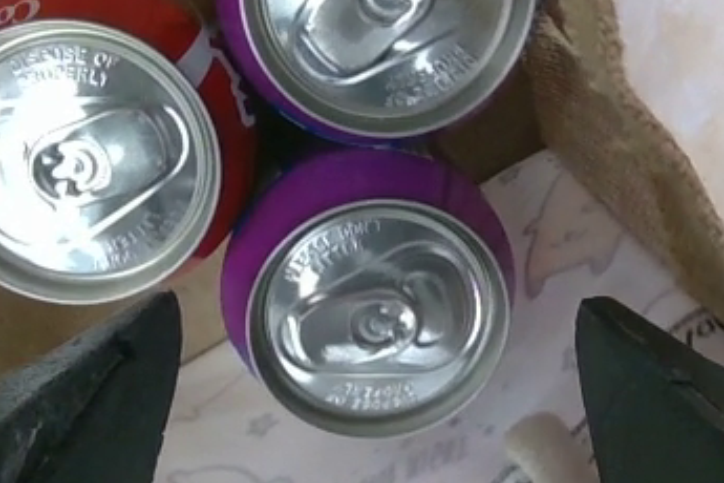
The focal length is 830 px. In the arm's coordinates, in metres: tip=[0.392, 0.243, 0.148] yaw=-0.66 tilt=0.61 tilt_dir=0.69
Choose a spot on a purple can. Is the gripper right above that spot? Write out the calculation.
Purple can: pixel (366, 288)
Where the gripper would land: (369, 259)
Offset right in the image ≈ -0.001 m
Offset up in the image ≈ -0.007 m
Image right, in the arm's axes = (cos(yaw), sin(yaw)) = (cos(-0.66), sin(-0.66)) = (0.790, -0.613)
Image up, in the arm's axes = (-sin(yaw), cos(yaw)) = (0.613, 0.790)
Move = offset right × image right + offset up × image up = -0.001 × (0.790, -0.613) + (-0.007) × (0.613, 0.790) = (-0.005, -0.005) m
Target = tip + move = (0.392, 0.243) + (-0.005, -0.005) = (0.387, 0.238) m
Distance to move = √((-0.005)² + (-0.005)²) = 0.007 m
Lined up (within 0.02 m)? 0.007 < 0.02, so yes
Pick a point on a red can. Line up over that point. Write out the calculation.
Red can: pixel (164, 24)
Where the gripper would land: (369, 259)
Offset right in the image ≈ -0.038 m
Offset up in the image ≈ 0.045 m
Image right, in the arm's axes = (cos(yaw), sin(yaw)) = (cos(-0.66), sin(-0.66)) = (0.790, -0.613)
Image up, in the arm's axes = (-sin(yaw), cos(yaw)) = (0.613, 0.790)
Move = offset right × image right + offset up × image up = -0.038 × (0.790, -0.613) + 0.045 × (0.613, 0.790) = (-0.002, 0.059) m
Target = tip + move = (0.392, 0.243) + (-0.002, 0.059) = (0.390, 0.302) m
Distance to move = √((-0.002)² + 0.059²) = 0.059 m
Lined up before the move (within 0.02 m)? 0.059 ≥ 0.02, so no
